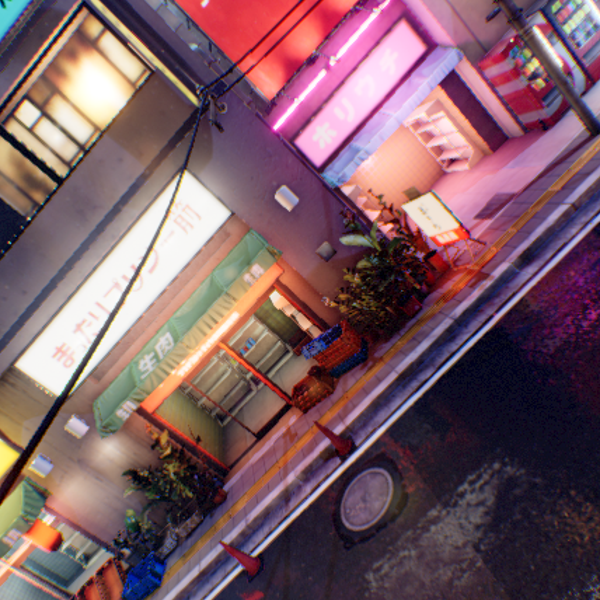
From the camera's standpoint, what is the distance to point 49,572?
13407 millimetres

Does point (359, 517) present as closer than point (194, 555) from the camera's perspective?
Yes

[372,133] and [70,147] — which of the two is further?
[372,133]

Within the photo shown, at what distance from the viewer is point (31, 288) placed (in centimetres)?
858

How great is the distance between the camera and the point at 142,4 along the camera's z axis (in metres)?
7.98

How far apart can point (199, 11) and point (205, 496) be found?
1057cm

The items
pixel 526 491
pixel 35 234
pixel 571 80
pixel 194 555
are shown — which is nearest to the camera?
pixel 526 491

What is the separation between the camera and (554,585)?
4.33 metres

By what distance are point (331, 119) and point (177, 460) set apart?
29.0 ft

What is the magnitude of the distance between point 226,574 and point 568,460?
631 cm

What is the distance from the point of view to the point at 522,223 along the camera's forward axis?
8.88m

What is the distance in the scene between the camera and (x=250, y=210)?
9.07 m

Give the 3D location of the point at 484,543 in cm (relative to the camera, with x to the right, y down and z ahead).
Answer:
(206, 276, 511)

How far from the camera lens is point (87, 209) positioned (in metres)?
8.48

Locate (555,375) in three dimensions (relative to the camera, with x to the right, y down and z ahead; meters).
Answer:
(3.31, 1.00, 6.09)

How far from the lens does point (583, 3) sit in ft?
34.5

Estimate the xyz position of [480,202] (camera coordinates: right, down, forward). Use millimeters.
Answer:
(4108, -2218, 10862)

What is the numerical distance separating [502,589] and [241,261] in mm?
6582

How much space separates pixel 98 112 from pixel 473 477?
29.7 feet

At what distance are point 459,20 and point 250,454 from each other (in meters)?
11.1

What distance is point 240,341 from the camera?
13.0 m

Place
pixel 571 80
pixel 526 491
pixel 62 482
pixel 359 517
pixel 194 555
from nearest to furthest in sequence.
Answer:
pixel 526 491 → pixel 359 517 → pixel 194 555 → pixel 62 482 → pixel 571 80

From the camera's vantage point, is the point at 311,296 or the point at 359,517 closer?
the point at 359,517
